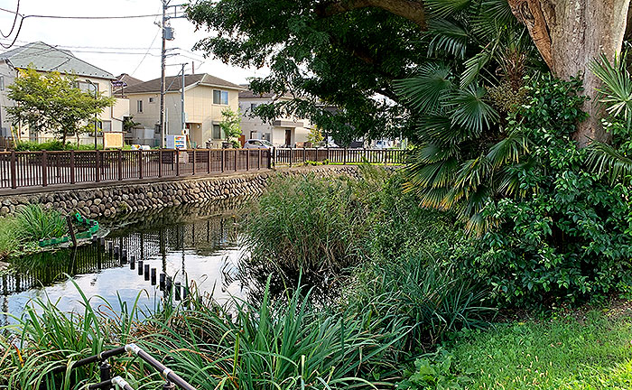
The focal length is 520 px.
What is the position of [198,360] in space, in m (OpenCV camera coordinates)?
(-0.88, 1.24, 3.87)

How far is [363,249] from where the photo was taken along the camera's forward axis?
8.38 m

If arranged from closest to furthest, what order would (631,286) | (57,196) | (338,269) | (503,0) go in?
(631,286), (503,0), (338,269), (57,196)

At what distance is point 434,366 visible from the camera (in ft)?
13.5

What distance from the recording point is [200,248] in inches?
490

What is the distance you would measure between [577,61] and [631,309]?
2437 millimetres

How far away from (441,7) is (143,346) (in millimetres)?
5353

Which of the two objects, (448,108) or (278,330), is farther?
(448,108)

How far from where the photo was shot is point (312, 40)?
7430 millimetres

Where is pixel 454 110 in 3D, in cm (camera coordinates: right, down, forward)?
(156, -95, 584)

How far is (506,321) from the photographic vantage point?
5.10 metres

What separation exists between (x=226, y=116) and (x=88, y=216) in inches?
1039

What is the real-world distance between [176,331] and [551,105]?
4.15 meters

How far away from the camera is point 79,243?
11.9 meters

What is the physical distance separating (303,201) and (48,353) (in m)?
6.47

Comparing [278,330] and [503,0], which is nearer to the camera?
[278,330]

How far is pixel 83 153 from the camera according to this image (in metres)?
15.6

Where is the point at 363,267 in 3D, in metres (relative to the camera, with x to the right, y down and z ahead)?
(0.64, 0.99, 7.03)

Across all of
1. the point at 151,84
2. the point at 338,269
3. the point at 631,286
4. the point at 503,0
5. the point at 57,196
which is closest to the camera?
the point at 631,286

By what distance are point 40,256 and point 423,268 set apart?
26.8 ft

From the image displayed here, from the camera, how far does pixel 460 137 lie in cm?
588

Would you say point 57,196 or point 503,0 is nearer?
point 503,0

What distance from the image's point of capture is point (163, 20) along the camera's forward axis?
89.5 feet
